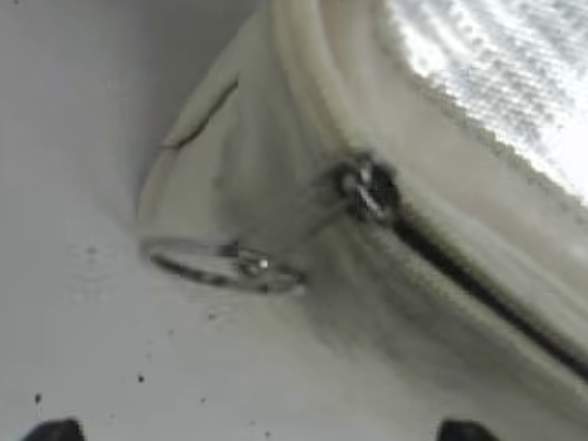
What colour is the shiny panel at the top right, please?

Silvery white.

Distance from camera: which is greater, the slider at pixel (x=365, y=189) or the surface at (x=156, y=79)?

The surface at (x=156, y=79)

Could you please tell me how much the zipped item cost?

I can't tell its price from this photo.

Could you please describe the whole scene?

A pale fabric item that looks like a pouch or bag, with a zip along its edge, sits on a light grey surface. A metal pull hangs from the zip, and a shiny textured panel is visible on top. Small dark specks are scattered over the surface, and two dark tips show at the bottom edge of the view.

